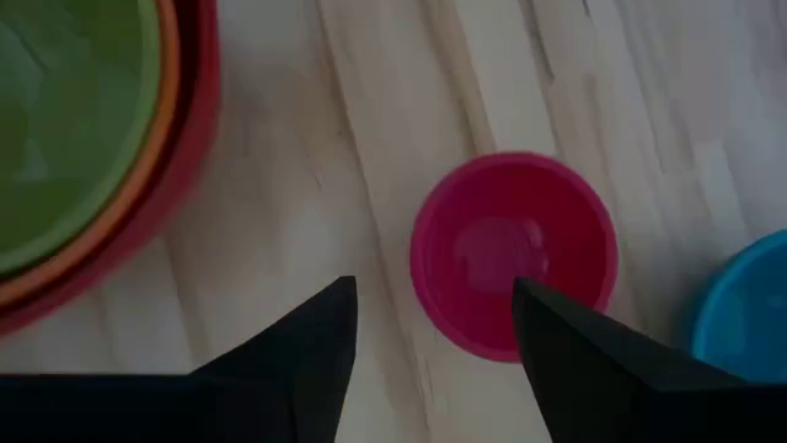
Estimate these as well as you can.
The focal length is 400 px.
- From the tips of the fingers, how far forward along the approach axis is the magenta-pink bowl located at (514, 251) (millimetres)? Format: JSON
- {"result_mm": 145}
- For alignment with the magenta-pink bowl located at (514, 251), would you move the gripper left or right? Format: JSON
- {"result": "right"}
